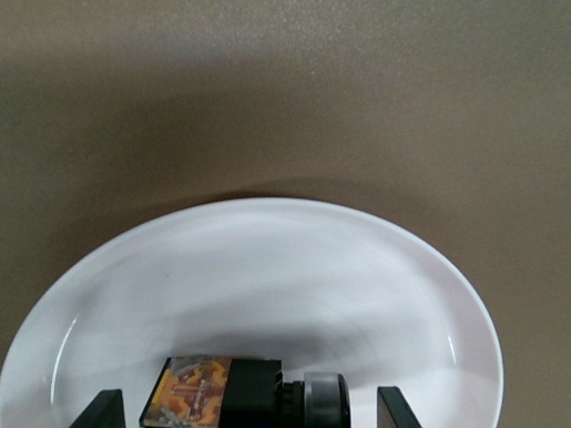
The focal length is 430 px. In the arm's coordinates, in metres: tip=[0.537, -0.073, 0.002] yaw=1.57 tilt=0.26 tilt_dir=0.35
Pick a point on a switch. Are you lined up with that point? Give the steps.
Switch: pixel (238, 417)
Going straight down, the gripper lands at: (250, 395)
Offset right in the image ≈ -0.004 m
Offset up in the image ≈ 0.011 m (as if seen from straight overhead; perspective puts the point's pixel below the landing spot)
Image right, in the arm's axes = (cos(yaw), sin(yaw)) = (cos(1.57), sin(1.57)) = (0.001, 1.000)
Image up, in the arm's axes = (-sin(yaw), cos(yaw)) = (-1.000, 0.001)
Move = offset right · image right + offset up · image up = -0.004 · (0.001, 1.000) + 0.011 · (-1.000, 0.001) = (-0.011, -0.004) m
Target = tip + move = (0.537, -0.073) + (-0.011, -0.004) = (0.526, -0.077) m
Length of the move = √((-0.011)² + (-0.004)²) = 0.012 m
Lined up (within 0.02 m)? 0.012 < 0.02, so yes
